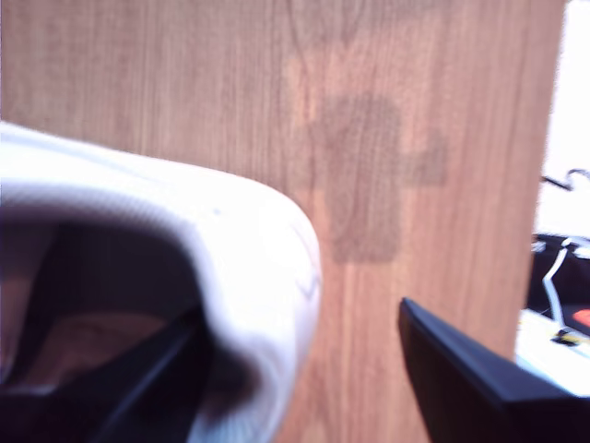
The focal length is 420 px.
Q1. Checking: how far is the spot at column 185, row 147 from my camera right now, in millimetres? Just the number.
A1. 178

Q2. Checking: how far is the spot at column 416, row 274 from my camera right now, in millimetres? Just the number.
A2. 189

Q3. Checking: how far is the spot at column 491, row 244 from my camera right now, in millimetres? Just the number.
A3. 190

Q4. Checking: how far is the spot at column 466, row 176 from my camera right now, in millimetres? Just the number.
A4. 185

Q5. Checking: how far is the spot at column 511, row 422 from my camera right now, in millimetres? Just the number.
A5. 74

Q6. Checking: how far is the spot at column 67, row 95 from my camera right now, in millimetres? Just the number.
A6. 173

